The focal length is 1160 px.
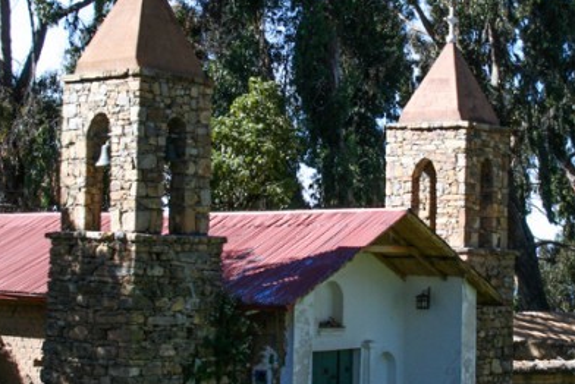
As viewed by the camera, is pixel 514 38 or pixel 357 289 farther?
pixel 514 38

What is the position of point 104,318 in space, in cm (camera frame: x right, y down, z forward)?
(-219, 153, 1402)

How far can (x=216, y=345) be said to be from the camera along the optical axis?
48.1ft

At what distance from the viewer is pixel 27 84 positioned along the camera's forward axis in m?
30.9

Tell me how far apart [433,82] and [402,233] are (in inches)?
149

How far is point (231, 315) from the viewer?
14.8 metres

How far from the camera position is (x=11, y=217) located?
2241 centimetres

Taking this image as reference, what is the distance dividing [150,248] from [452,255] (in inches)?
210

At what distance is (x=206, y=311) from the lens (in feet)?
47.7

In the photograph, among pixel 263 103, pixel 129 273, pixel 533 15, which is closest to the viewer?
pixel 129 273

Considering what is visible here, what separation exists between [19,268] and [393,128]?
6743 millimetres

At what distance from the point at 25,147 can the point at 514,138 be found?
47.3 feet

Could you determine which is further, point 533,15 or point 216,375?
point 533,15

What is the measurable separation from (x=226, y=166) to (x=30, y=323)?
10.4 metres

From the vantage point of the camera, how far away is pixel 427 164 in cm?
2000

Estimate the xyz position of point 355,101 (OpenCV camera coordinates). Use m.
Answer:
(2.06, -2.72, 34.79)

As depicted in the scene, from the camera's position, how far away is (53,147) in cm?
2958

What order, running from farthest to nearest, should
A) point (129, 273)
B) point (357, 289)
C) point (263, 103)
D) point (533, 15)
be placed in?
point (533, 15) > point (263, 103) > point (357, 289) > point (129, 273)

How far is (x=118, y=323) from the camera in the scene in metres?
13.9

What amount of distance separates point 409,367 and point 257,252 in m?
3.28

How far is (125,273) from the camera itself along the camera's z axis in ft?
45.7

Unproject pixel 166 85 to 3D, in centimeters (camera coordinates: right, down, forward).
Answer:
(-150, -132, 1446)

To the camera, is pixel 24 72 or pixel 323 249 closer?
pixel 323 249
